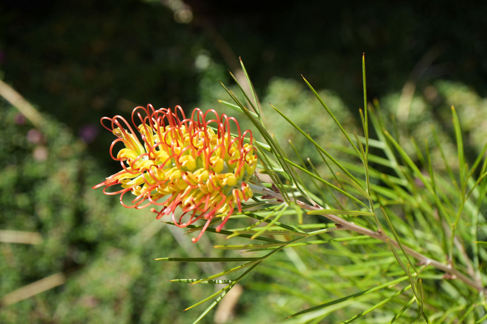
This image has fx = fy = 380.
- width (the narrow green leaf near 351,296): 0.2 centimeters
- the narrow green leaf near 351,296 z distance from camera: 22.6 centimeters
